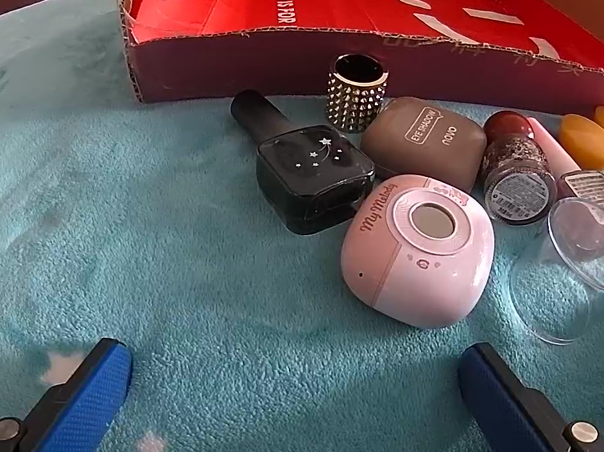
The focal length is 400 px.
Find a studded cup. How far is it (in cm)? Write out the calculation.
Location: (358, 91)
Opposite edges: (326, 88), (383, 98)
Size in the image = sqrt((383 - 326)**2 + (98 - 88)**2) = 58 px
Actual size ~ 2.5 cm
Distance from the camera = focal length * actual size / size in the image = 400 * 2.5 / 58 = 17.2 cm
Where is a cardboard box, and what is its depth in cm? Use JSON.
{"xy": [194, 75], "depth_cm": 17.7}
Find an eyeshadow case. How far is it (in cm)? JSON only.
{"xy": [425, 142], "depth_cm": 14.7}
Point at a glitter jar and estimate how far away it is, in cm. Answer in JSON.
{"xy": [518, 174], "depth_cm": 13.1}
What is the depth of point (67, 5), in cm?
35.1
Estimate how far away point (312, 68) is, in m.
0.18
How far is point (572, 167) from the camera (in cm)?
14.4
